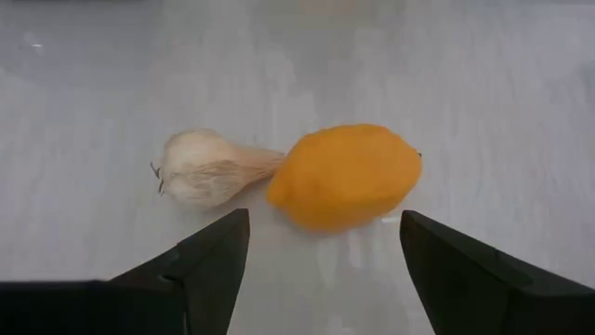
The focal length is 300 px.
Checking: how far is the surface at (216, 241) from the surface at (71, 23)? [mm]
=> around 228 mm
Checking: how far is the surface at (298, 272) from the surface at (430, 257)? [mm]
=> around 94 mm
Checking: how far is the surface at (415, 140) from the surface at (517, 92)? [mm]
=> around 85 mm
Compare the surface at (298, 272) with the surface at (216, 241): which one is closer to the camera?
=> the surface at (216, 241)
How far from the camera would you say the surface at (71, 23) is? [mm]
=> around 210 mm
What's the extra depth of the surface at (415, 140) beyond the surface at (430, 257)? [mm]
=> around 107 mm
